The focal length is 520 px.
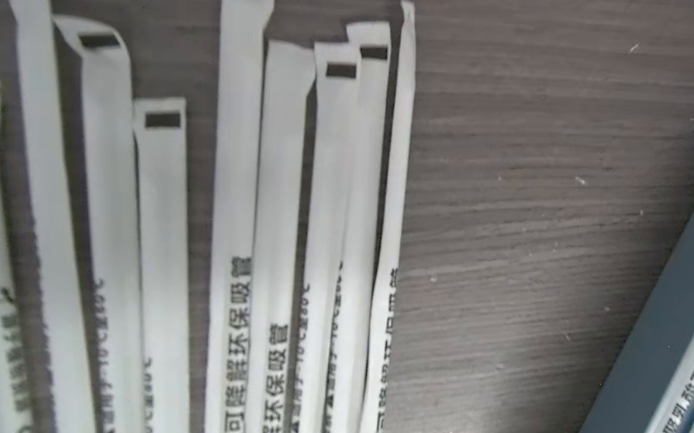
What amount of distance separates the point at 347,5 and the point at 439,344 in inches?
4.51

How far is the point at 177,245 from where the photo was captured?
17.4 centimetres

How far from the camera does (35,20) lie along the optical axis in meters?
0.169

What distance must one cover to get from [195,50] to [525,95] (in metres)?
0.112

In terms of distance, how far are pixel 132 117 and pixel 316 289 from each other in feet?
0.242

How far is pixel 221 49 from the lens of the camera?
0.173m

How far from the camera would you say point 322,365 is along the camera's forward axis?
180 mm

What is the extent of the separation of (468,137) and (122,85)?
110 mm

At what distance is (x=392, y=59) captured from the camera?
179mm

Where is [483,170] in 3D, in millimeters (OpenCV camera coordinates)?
(50, -16, 183)

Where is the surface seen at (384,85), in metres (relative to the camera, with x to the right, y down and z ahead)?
(0.014, -0.042, 0.177)

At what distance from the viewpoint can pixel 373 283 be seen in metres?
0.182

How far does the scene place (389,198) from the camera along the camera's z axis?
0.179 metres

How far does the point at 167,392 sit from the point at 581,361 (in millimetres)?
143

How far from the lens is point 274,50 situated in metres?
0.174

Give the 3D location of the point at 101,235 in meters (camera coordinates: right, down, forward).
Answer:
(-0.069, 0.005, 0.172)

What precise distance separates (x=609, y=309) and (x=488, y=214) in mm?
62

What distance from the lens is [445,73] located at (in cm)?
18.1
